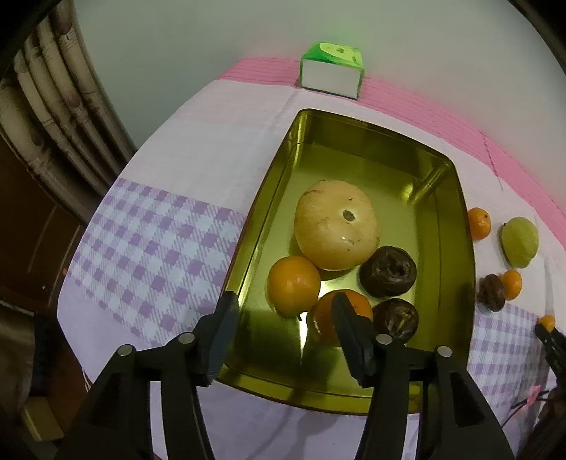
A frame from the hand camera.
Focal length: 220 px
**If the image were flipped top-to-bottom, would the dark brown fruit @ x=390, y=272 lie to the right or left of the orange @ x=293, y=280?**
right

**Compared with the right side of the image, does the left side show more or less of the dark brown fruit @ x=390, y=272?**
less

